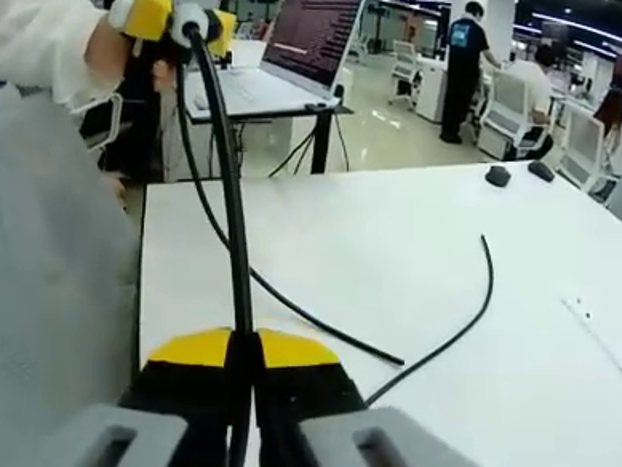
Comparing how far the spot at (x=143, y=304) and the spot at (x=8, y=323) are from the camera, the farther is the spot at (x=143, y=304).
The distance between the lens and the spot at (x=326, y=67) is 55.6 centimeters.
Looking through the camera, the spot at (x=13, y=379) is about 15.4 centimeters away.
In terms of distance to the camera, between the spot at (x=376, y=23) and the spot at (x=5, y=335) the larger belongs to the spot at (x=376, y=23).
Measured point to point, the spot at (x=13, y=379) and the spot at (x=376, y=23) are 627.0 centimeters apart.
